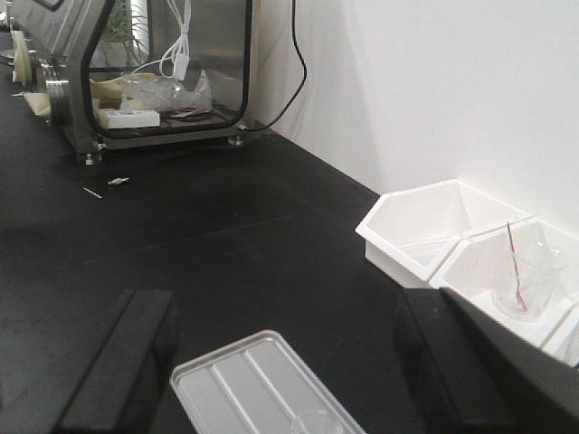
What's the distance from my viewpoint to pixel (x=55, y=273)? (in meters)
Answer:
0.677 m
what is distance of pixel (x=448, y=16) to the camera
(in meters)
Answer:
0.792 m
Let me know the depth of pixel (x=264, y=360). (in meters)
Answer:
0.568 m
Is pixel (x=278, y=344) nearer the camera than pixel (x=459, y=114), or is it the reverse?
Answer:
Pixel (x=278, y=344)
